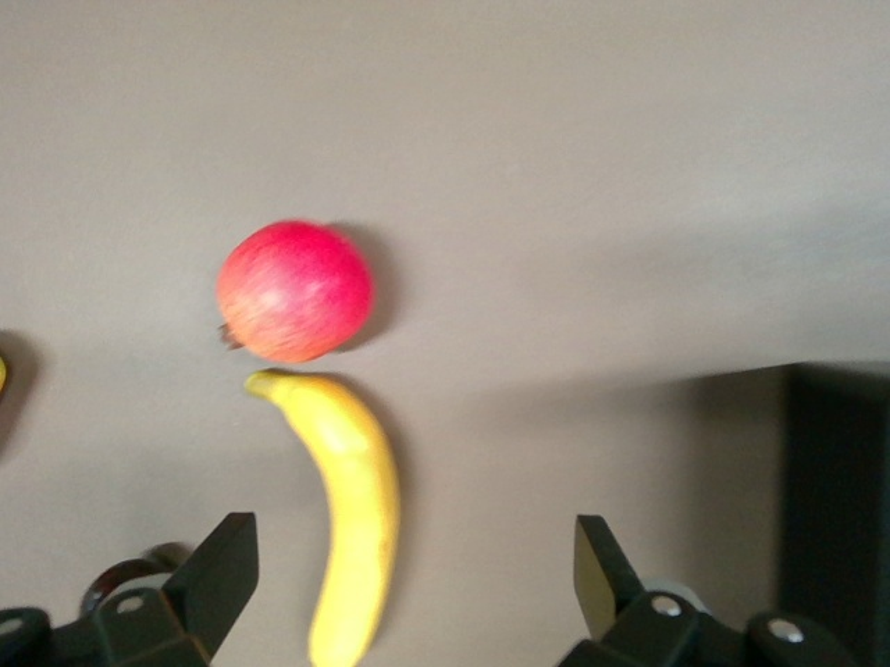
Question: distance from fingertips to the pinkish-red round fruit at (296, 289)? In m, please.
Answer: 0.145 metres

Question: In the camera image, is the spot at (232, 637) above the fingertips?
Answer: no

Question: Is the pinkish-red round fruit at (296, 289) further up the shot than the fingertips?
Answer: yes

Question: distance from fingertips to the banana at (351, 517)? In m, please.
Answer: 0.153 metres

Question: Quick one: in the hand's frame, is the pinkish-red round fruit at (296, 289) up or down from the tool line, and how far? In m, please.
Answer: up 0.078 metres

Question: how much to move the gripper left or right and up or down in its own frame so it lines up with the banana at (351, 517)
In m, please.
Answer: left 0.046 metres, then down 0.051 metres

